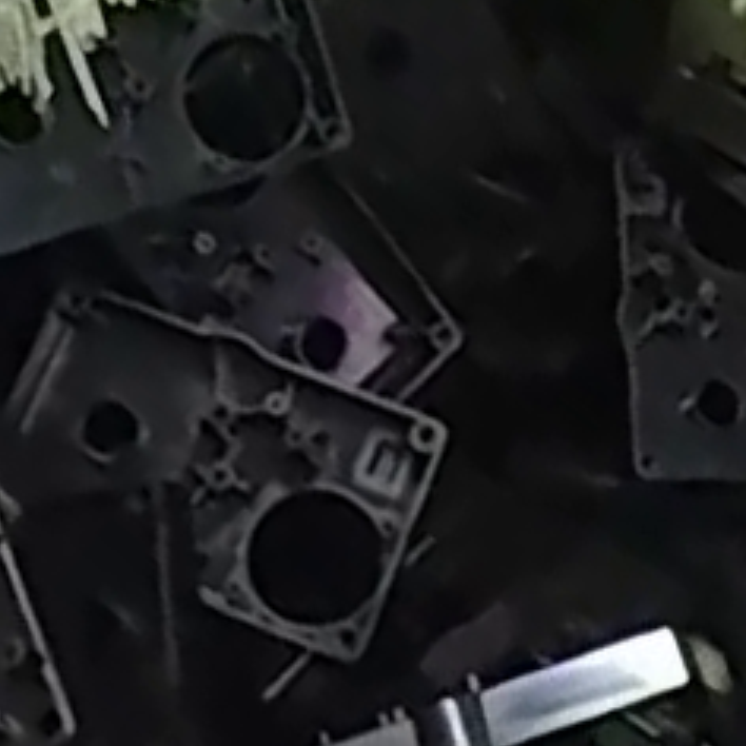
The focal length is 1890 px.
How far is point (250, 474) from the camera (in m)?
0.448
